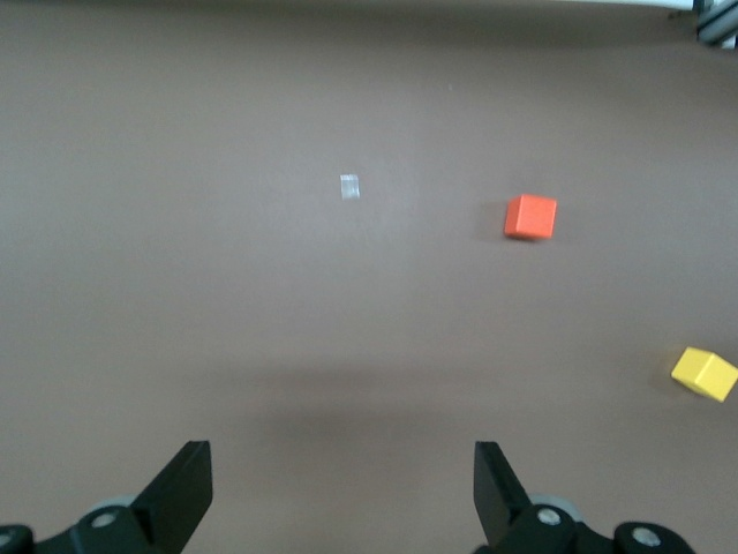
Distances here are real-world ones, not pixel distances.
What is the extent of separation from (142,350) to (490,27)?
0.651 metres

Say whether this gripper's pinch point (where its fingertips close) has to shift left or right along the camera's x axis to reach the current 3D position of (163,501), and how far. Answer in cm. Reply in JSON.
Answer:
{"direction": "left", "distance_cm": 4.4}

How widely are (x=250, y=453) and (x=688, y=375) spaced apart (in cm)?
63.0

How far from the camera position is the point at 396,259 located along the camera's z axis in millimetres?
622

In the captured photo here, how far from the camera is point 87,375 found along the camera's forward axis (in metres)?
0.610

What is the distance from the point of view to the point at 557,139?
0.623 metres

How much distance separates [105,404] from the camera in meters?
0.614

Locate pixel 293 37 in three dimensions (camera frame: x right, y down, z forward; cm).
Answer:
(-10.6, -32.6, 59.3)

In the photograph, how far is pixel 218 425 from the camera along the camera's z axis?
24.57 inches

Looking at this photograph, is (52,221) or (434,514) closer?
(52,221)

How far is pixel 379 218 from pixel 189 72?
31.9 cm

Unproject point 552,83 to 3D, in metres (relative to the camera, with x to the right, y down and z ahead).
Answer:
(0.251, -0.275, 0.617)

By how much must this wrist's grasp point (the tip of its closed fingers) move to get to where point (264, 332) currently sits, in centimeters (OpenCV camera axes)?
(-13.9, 0.8, 45.5)

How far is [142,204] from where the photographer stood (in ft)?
1.963

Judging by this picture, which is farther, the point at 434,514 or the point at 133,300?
the point at 434,514

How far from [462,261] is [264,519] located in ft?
1.526

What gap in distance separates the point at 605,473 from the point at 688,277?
1.031 ft

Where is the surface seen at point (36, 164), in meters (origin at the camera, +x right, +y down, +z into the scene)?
(-0.446, -0.156, 0.587)

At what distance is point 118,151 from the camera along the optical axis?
592mm

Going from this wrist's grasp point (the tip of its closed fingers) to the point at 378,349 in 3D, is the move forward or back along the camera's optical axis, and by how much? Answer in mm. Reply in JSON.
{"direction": "forward", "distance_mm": 465}

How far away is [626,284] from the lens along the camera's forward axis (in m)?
0.643

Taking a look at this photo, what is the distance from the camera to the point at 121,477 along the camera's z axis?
0.622 metres

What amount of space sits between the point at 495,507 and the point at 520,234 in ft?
1.687

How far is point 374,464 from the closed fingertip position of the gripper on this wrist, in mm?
517
